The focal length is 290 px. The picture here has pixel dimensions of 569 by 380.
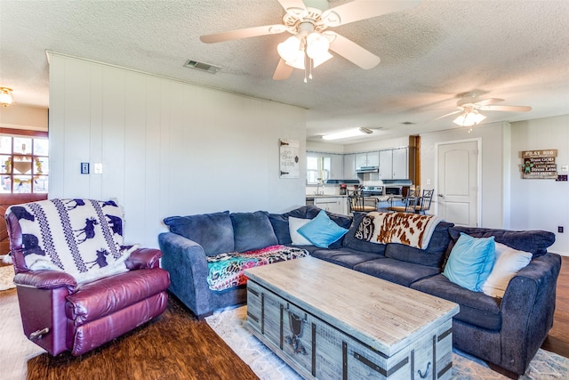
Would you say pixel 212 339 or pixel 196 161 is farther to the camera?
pixel 196 161

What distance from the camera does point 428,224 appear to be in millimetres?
2818

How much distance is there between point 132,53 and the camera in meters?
2.66

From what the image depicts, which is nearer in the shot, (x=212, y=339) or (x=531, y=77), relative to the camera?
(x=212, y=339)

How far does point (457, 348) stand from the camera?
2002 millimetres

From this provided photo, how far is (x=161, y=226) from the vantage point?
10.7 feet

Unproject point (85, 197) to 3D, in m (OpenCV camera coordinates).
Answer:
(-1.96, 0.07, 2.83)

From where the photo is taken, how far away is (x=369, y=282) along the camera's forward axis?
6.68ft

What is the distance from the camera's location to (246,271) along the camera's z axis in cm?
231

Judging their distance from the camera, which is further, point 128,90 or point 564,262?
point 564,262

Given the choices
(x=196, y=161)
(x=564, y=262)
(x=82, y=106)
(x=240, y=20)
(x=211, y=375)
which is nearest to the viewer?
(x=211, y=375)

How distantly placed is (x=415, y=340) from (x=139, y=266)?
2.21m

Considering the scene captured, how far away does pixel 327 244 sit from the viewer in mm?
3445

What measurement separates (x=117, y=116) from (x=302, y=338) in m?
2.78

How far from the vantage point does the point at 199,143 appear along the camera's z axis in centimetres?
354

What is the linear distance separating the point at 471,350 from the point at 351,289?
2.97 feet

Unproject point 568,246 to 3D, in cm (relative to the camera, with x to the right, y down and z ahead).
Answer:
(480, 95, 484)

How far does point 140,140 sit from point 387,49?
8.70 feet

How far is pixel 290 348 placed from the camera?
6.01 feet

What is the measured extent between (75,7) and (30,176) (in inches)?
152

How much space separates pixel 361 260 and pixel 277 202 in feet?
5.79

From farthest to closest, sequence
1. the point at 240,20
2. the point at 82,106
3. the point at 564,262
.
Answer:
the point at 564,262 → the point at 82,106 → the point at 240,20

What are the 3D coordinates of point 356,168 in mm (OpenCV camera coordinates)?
(2043, -602, 8078)
